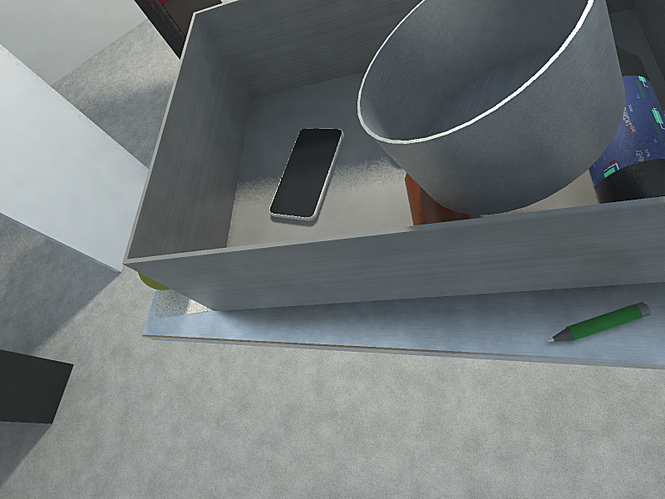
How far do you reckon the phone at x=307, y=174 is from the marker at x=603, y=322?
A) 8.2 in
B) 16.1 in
B)
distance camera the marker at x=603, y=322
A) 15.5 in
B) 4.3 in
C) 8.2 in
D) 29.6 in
A)
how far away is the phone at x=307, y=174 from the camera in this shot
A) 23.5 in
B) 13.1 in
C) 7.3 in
A)
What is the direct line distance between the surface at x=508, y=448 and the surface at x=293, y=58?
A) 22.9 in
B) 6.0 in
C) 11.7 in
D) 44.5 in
D)
